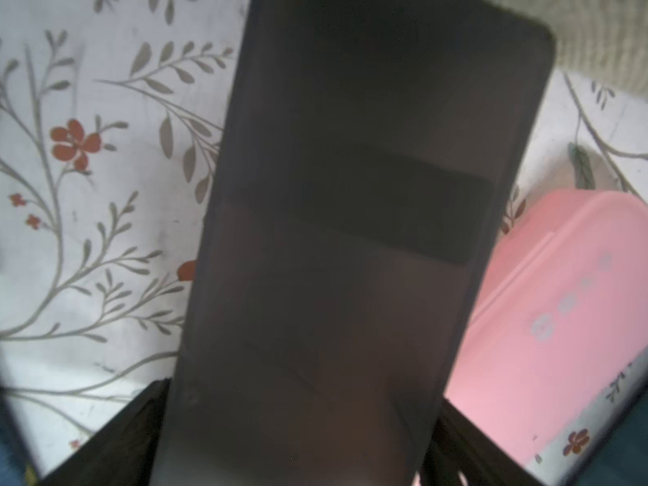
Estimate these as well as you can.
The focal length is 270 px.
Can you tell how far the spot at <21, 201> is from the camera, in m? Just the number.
0.069
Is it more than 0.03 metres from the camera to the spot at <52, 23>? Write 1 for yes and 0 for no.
1
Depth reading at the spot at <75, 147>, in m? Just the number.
0.070
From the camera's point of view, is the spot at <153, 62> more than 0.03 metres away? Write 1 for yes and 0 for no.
1
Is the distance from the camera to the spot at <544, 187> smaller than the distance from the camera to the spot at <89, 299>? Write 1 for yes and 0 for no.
0
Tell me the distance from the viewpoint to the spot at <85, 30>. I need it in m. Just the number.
0.065
